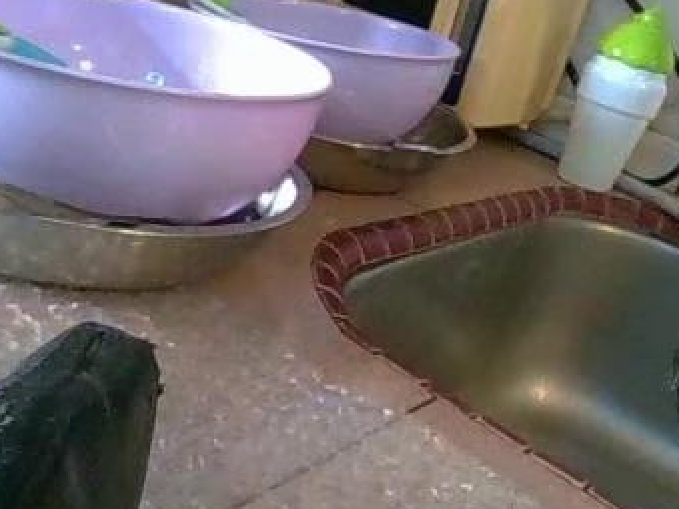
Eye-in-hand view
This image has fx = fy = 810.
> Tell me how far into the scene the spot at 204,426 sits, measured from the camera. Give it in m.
Around 0.203 meters.
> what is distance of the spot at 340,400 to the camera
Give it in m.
Around 0.229 meters.
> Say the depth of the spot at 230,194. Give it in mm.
Around 260 millimeters.
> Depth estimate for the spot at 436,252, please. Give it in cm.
Around 40.1 centimeters.
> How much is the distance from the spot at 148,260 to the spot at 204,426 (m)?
Around 0.059 meters.
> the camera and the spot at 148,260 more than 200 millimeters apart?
Yes.
